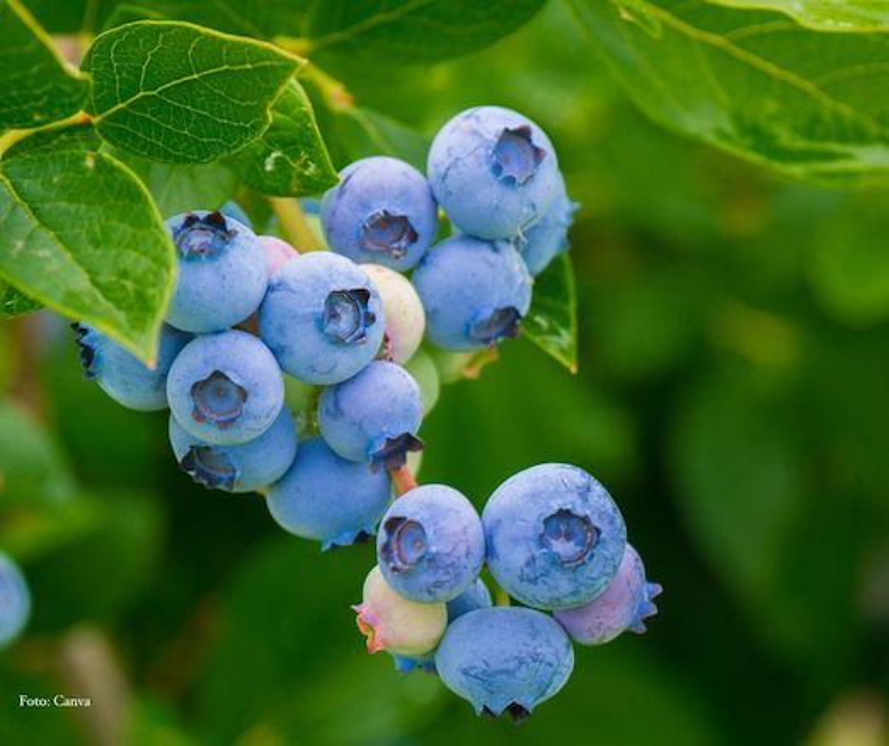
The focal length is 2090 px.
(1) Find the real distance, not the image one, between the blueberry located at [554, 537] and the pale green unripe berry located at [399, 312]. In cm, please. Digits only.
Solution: 3.8
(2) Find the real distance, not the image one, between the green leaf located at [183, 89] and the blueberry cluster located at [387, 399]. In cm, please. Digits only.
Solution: 4.4
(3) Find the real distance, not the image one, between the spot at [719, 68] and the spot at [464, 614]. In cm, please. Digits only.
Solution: 9.8
